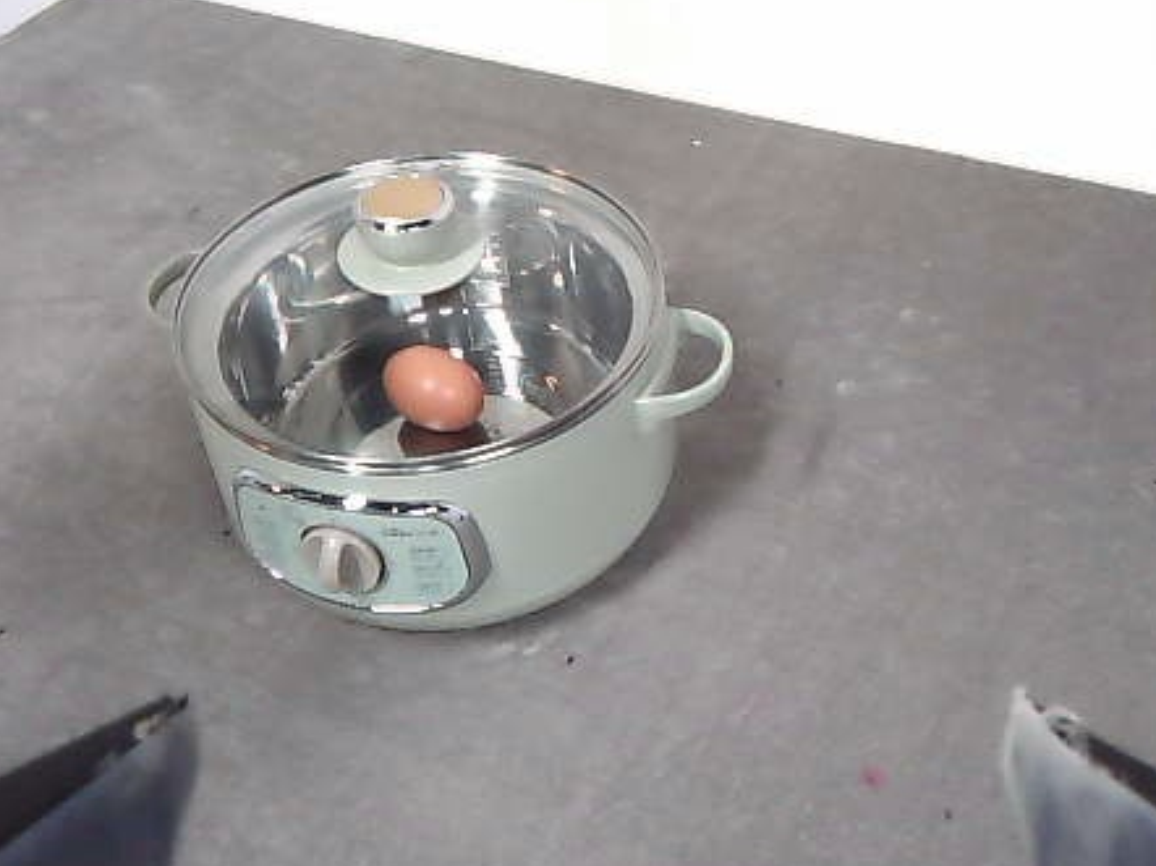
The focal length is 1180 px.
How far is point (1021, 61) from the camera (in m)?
0.822
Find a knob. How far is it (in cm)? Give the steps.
Location: (349, 563)
Endpoints: (307, 559), (380, 559)
Span in the image = 380 - 307 = 73 px
Actual span ≈ 3.4 cm
Depth = focal length · actual span / span in the image = 1180 · 3.4 / 73 = 55.0 cm
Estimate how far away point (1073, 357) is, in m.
0.729
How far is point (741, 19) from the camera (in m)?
0.886
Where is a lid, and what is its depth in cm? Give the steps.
Location: (521, 244)
Endpoints: (176, 338), (660, 290)
Span in the image = √((660 - 176)² + (338 - 290)²) = 486 px
Actual span ≈ 23.5 cm
Depth = focal length · actual span / span in the image = 1180 · 23.5 / 486 = 57.1 cm
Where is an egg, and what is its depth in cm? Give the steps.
Location: (435, 388)
Endpoints: (385, 388), (482, 388)
Span in the image = 482 - 385 = 97 px
Actual span ≈ 5.1 cm
Depth = focal length · actual span / span in the image = 1180 · 5.1 / 97 = 62.0 cm
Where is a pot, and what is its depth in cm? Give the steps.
Location: (372, 242)
Endpoints: (213, 473), (666, 304)
Span in the image = √((666 - 213)² + (473 - 304)²) = 483 px
Actual span ≈ 22.9 cm
Depth = focal length · actual span / span in the image = 1180 · 22.9 / 483 = 55.9 cm
